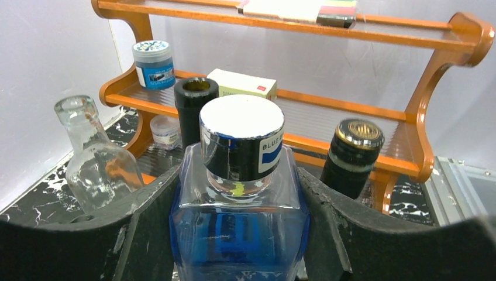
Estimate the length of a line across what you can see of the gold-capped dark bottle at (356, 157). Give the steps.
True size ≈ 2.8 cm
Opposite edges: (330, 146), (374, 165)
Size in pixels = √((374 − 330)² + (165 − 146)²) = 48 px
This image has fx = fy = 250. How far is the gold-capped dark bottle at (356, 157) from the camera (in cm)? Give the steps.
Distance = focal length × true size / size in pixels = 250 × 2.8 / 48 = 14.6 cm
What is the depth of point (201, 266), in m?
0.118
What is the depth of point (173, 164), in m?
0.518
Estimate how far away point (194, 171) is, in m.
0.120
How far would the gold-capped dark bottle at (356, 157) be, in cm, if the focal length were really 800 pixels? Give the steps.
Distance = focal length × true size / size in pixels = 800 × 2.8 / 48 = 46.7 cm
